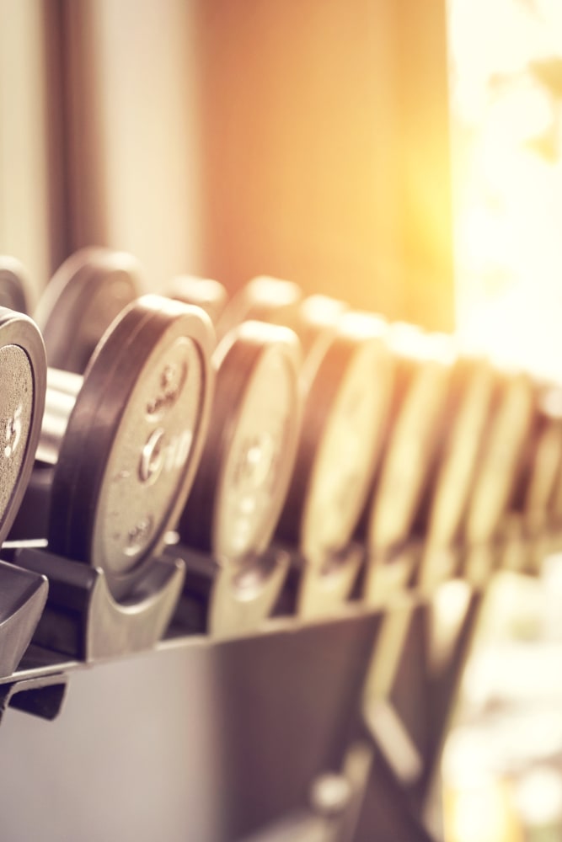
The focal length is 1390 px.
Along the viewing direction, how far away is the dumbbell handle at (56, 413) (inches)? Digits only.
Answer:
29.0
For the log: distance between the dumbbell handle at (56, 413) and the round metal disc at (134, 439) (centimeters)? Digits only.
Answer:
6.0
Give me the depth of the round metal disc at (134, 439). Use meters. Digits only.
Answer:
0.698
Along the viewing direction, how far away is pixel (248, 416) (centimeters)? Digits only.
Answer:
79.0
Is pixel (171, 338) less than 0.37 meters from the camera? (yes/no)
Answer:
no
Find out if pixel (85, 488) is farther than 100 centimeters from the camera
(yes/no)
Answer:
no
